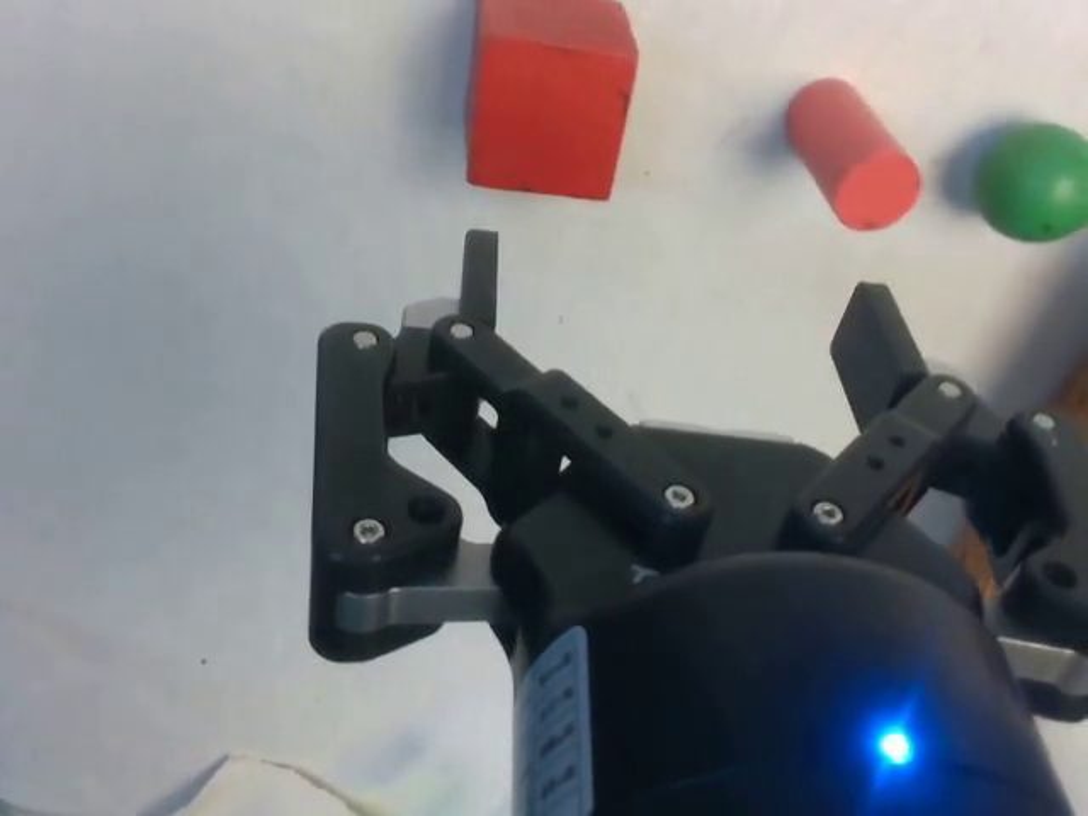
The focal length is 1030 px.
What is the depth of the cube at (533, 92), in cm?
32.0
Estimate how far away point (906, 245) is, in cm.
42.7
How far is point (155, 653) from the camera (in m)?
0.557
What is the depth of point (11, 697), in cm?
57.4
